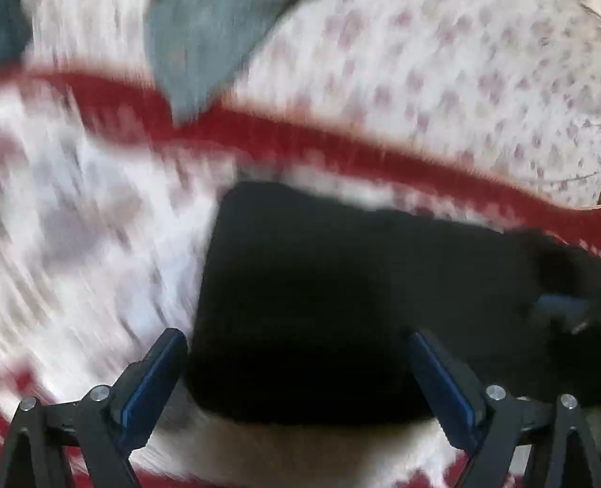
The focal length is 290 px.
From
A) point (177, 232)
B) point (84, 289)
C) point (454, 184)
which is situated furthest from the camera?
point (454, 184)

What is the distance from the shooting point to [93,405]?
60mm

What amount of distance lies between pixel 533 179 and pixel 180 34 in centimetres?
63.3

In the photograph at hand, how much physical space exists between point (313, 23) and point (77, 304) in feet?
1.45

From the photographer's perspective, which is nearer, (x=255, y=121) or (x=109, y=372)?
(x=109, y=372)

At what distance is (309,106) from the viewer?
1.183ft

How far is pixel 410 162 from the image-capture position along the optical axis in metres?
0.39

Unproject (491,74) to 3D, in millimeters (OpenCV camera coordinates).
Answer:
(327, -291, 354)

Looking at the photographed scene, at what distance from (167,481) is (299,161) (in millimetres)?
357

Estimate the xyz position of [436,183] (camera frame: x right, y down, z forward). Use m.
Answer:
(0.204, -0.091, 0.397)

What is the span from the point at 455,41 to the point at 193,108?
0.42 meters

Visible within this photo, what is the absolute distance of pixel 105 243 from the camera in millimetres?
186

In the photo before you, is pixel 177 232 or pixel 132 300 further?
pixel 177 232

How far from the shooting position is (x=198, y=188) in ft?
0.88

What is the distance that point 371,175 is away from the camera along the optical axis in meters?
0.38

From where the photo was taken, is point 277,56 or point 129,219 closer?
point 129,219

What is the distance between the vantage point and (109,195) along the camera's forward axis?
0.24 metres

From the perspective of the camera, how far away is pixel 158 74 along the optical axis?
0.31m

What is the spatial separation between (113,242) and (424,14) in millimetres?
509

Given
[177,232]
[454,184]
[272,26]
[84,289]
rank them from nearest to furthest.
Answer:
[84,289]
[177,232]
[272,26]
[454,184]

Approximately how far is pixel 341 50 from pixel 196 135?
0.24m

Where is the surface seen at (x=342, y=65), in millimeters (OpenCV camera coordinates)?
(59, -251, 350)

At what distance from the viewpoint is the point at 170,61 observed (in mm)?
310
